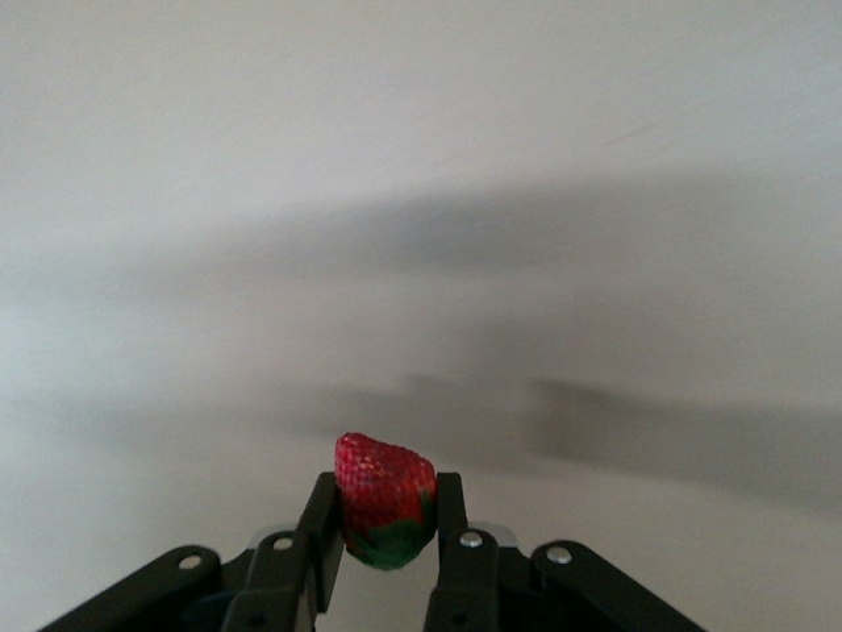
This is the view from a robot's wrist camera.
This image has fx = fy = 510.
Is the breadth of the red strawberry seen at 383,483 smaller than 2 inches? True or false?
true
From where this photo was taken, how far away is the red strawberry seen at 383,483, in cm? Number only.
13.7
